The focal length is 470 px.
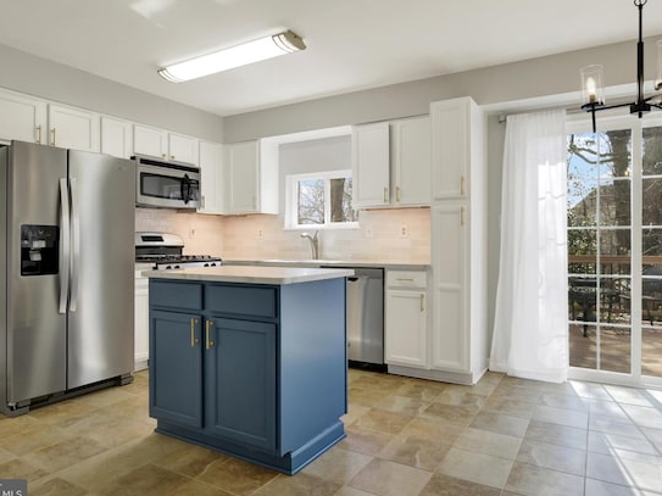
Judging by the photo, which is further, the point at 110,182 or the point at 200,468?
the point at 110,182

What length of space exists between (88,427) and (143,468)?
2.56 ft

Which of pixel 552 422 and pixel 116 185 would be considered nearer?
pixel 552 422

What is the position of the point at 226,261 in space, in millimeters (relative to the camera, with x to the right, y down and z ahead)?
(-1148, 147, 5115)

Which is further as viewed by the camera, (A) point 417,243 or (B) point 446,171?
(A) point 417,243

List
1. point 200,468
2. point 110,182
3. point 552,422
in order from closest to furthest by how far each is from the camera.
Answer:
point 200,468 < point 552,422 < point 110,182

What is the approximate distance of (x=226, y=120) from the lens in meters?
5.40

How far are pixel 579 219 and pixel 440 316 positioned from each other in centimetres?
142

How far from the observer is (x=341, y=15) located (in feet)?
9.88

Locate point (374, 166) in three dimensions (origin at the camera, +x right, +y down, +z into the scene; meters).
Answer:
(0.41, -0.76, 4.35)

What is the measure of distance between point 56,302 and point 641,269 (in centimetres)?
440

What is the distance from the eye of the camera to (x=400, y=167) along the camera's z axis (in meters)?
4.23

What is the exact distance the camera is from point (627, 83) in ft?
11.0

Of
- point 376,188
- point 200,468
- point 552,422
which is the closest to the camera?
point 200,468

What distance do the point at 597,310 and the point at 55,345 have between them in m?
4.17

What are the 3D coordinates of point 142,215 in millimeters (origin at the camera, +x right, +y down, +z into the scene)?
(-1916, -334, 4737)

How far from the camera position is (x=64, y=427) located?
291cm

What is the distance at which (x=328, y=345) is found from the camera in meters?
2.62

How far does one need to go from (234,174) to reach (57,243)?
7.71ft

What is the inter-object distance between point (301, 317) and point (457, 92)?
263 cm

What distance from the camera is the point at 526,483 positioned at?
87.1 inches

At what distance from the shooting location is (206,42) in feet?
11.2

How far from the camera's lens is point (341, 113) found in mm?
4566
